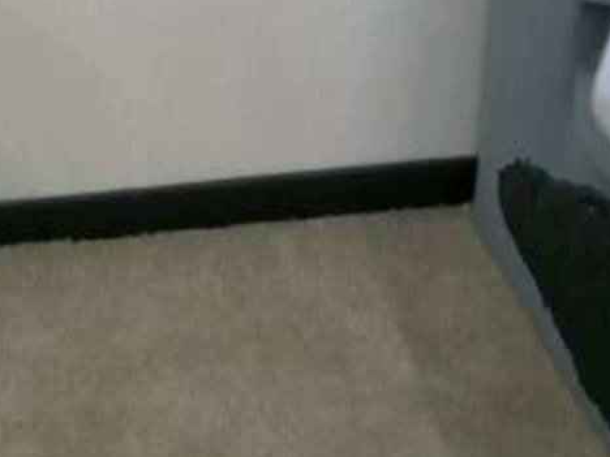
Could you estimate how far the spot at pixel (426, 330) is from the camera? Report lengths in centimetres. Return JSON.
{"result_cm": 69.8}

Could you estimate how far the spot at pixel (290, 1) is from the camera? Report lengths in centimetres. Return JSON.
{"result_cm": 74.1}

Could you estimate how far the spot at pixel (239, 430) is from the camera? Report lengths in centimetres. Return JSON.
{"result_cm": 58.9}

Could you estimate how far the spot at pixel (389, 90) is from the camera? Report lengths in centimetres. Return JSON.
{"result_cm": 80.4}

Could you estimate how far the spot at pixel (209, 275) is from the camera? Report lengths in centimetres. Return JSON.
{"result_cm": 75.3}

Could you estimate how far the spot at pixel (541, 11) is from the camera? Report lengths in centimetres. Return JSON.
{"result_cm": 64.0}

